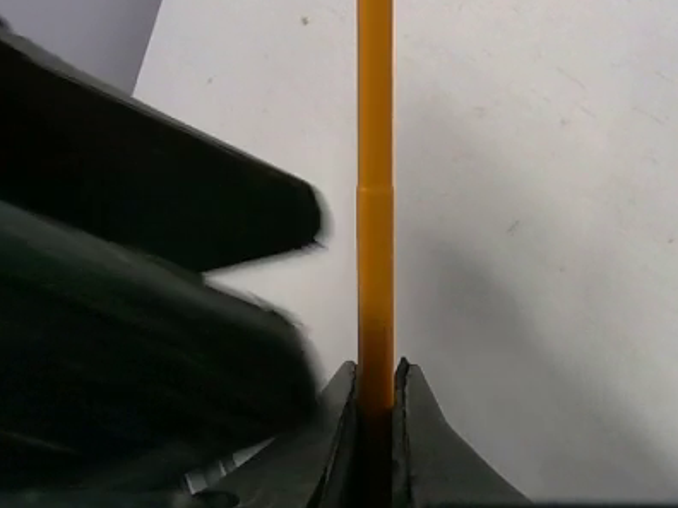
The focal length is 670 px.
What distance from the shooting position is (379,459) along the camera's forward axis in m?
0.12

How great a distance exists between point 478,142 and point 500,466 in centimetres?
11.5

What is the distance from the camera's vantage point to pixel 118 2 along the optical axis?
0.62 m

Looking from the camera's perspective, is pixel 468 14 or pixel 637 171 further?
pixel 468 14

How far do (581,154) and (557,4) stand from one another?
5.5 cm

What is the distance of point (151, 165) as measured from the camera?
0.14 m

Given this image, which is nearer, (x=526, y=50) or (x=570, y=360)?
(x=570, y=360)

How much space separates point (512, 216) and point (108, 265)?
6.52 inches

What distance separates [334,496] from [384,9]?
0.07 m

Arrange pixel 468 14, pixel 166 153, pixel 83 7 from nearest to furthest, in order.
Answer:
pixel 166 153
pixel 468 14
pixel 83 7

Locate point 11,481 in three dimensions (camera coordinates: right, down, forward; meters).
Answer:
(-0.043, 0.030, 0.091)

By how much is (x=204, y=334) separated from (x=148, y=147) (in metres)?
0.07

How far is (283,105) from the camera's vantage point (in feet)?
1.23

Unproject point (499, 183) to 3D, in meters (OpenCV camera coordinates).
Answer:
(0.056, -0.024, 0.231)

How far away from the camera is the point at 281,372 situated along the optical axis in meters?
0.09

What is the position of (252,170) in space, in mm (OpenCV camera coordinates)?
(-18, -17, 143)

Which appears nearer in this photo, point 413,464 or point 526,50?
point 413,464

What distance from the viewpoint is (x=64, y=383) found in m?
0.08

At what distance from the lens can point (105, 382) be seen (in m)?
0.09

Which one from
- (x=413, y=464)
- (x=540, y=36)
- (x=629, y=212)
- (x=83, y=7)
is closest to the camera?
(x=413, y=464)

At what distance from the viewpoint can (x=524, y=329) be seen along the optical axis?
211 millimetres

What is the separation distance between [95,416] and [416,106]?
0.22 m

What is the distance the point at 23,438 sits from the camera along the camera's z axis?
3.44 inches
